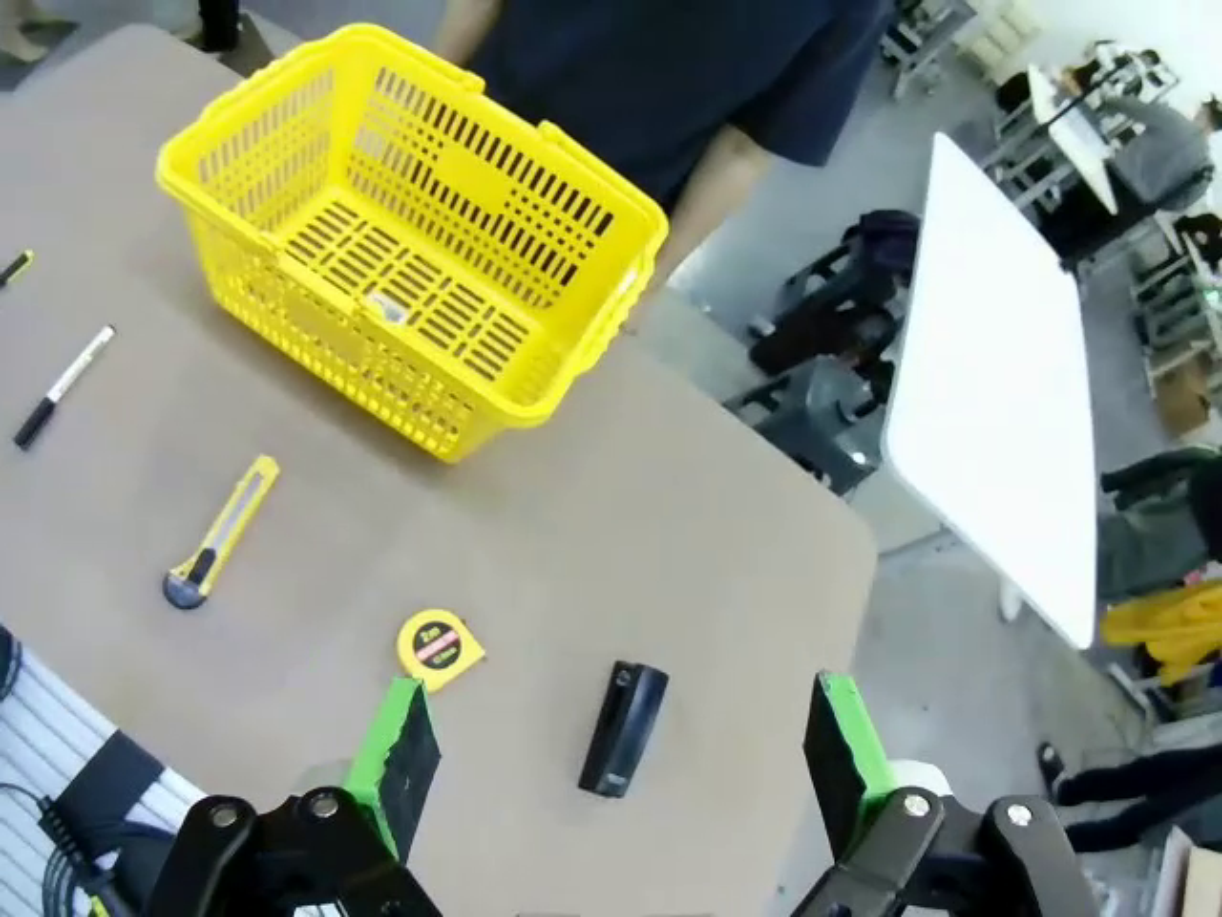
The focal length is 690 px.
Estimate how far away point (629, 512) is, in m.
0.662
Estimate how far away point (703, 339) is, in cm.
208.6
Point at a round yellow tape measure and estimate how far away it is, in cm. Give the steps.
Pixel: (440, 648)
Endpoints: (412, 616), (455, 674)
Span in the image = sqrt((455 - 412)**2 + (674 - 616)**2) = 72 px
Physical span ~ 5.7 cm
Depth = focal length * physical span / span in the image = 690 * 5.7 / 72 = 54.6 cm
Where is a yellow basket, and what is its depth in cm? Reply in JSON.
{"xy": [426, 247], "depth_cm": 66.3}
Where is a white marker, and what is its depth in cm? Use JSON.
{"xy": [41, 415], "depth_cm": 43.9}
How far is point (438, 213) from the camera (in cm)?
63.3
